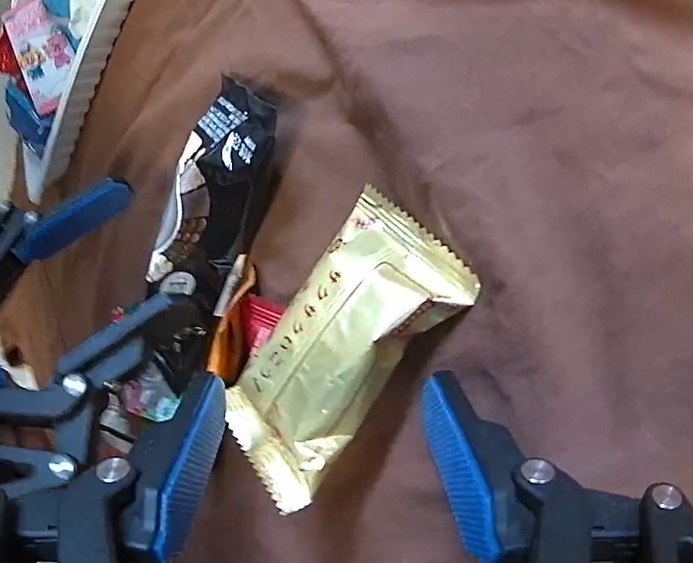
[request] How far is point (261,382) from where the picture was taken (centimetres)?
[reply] About 14.0 centimetres.
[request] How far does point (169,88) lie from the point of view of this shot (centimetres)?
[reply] Its depth is about 21.3 centimetres.
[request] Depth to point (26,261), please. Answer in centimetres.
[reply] Depth: 17.3 centimetres.
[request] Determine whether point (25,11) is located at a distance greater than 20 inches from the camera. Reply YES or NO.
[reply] NO
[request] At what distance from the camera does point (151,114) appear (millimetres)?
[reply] Point (151,114) sits about 228 millimetres away.
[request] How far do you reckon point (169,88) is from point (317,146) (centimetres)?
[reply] That's roughly 11.4 centimetres.
